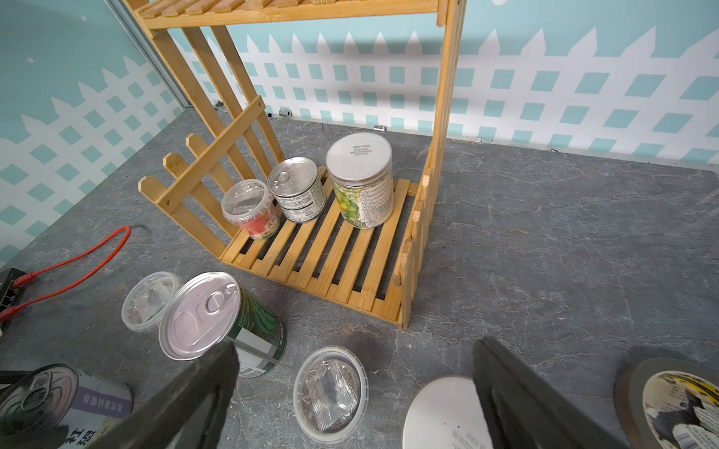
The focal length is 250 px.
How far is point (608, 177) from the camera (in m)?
0.389
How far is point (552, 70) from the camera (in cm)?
39.3
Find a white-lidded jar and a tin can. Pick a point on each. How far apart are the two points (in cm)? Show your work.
White-lidded jar: at (360, 155), depth ~ 32.3 cm
Tin can: at (213, 311), depth ~ 23.4 cm
Gap across the image ~ 20.9 cm
Depth gap = 32.3 - 23.4 = 8.9 cm
Total distance = sqrt(gap across the image**2 + depth gap**2) = sqrt(20.9**2 + 8.9**2) = 22.7 cm
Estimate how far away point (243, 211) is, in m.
0.351
